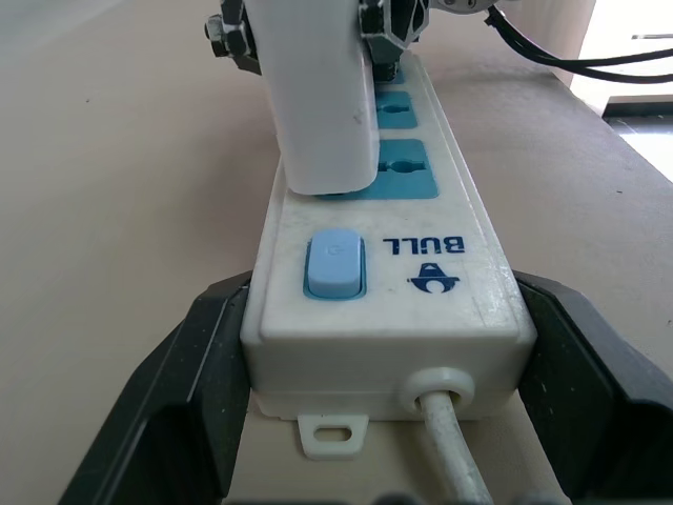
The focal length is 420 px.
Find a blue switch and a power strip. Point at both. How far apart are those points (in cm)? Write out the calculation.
Blue switch: pixel (334, 262), depth ≈ 8.8 cm
Power strip: pixel (440, 321), depth ≈ 7.9 cm
Offset across the image ≈ 2.3 cm
Depth offset = 8.8 - 7.9 = 0.9 cm
Straight-line distance = √(offset across the image² + depth offset²) = √(2.3² + 0.9²) = 2.5 cm
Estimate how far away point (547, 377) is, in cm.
7.6
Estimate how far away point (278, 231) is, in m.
0.10
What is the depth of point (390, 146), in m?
0.13
